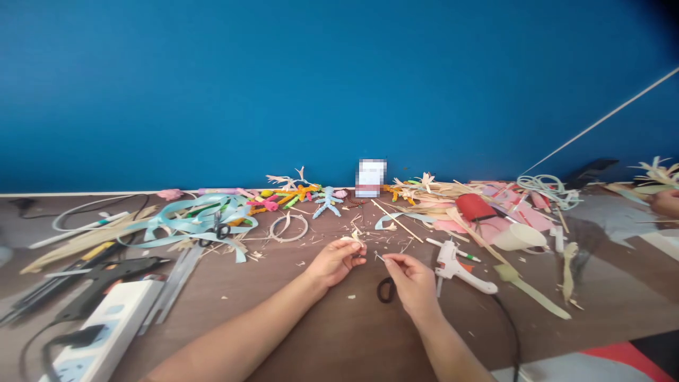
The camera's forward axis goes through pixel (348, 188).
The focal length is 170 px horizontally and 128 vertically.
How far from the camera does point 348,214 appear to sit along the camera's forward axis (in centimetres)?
46.7

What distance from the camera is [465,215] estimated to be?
474 mm

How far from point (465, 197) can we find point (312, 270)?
45.3 cm

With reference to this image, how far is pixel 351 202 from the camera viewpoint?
50.2 cm

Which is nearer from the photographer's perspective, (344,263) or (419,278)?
(419,278)

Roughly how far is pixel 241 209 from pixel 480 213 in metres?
0.601

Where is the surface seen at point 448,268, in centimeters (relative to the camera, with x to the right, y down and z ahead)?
(20.6, 21.9, 35.2)

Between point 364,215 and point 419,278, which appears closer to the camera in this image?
point 419,278

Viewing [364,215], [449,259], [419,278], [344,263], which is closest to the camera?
[419,278]

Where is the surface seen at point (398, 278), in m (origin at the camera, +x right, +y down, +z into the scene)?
(0.078, 0.184, 0.265)

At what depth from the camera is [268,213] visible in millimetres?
441

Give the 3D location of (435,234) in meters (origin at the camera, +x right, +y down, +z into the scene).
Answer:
(0.227, 0.156, 0.443)

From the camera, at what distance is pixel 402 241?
1.360ft

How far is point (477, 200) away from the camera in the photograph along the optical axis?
0.456m

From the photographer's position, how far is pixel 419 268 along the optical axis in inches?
10.69

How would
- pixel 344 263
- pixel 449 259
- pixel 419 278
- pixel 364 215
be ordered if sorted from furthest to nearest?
pixel 364 215
pixel 449 259
pixel 344 263
pixel 419 278

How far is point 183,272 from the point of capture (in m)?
0.317

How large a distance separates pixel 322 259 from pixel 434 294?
183 millimetres

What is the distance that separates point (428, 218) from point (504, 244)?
193 mm

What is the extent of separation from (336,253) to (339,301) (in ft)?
0.375

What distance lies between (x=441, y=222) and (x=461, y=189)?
16.9 centimetres

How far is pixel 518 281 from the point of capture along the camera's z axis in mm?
353
